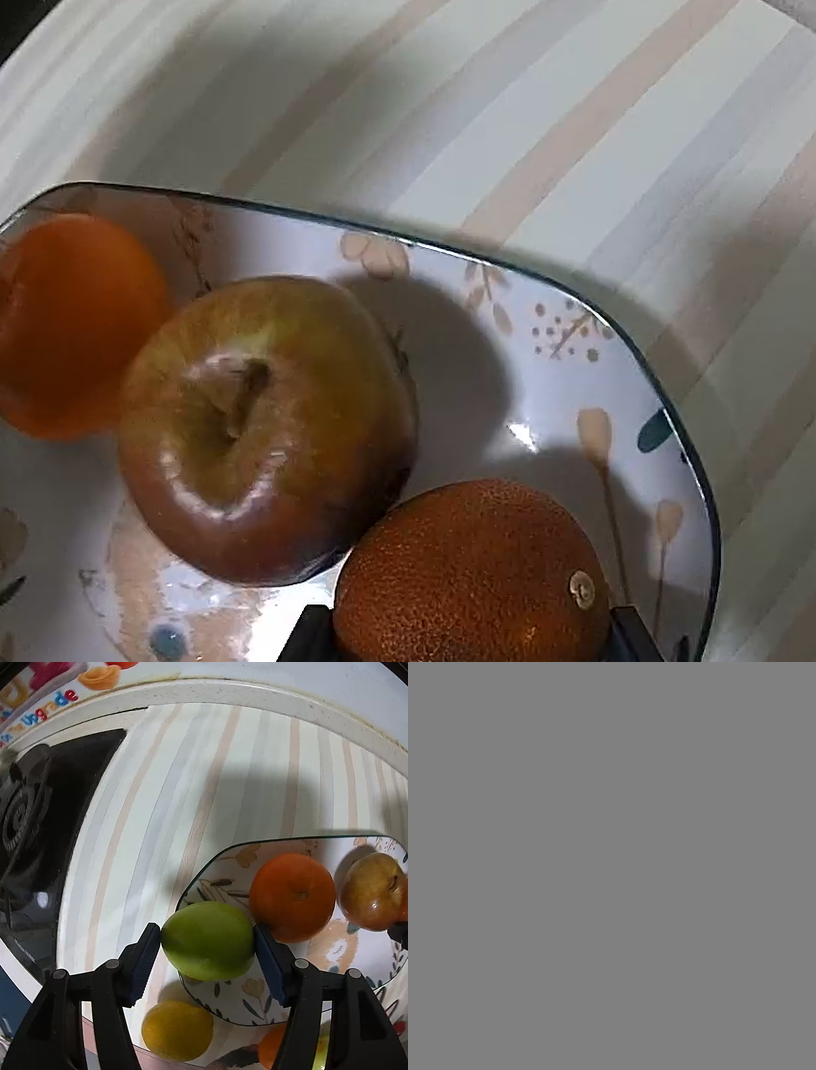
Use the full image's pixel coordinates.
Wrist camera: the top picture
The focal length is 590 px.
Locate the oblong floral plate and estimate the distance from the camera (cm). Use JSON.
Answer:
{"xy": [663, 427], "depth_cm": 11.7}

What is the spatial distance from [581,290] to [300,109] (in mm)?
113

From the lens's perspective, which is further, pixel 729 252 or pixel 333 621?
pixel 729 252

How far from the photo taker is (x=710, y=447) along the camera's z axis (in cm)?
13.9

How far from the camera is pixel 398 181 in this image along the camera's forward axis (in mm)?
178

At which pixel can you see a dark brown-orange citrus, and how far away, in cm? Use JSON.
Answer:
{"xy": [471, 614], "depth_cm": 8.4}

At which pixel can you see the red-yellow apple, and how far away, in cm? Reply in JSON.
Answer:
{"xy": [263, 427], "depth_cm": 10.0}

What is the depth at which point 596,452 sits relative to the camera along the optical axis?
12.9 centimetres

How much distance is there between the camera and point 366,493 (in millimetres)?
106

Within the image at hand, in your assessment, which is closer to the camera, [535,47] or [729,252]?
[729,252]

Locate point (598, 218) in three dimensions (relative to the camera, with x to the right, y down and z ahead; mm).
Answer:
(53, -34, 162)

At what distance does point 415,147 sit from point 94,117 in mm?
150

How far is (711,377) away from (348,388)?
100 mm

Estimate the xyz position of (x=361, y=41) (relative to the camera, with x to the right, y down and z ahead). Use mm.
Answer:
(-19, -107, 198)

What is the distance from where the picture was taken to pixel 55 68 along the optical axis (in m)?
0.24

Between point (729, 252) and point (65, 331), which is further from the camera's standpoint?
point (729, 252)

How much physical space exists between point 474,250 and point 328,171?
0.06 m

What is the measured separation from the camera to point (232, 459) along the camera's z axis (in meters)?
0.10

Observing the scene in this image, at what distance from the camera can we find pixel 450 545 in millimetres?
91

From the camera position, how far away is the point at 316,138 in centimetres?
18.9
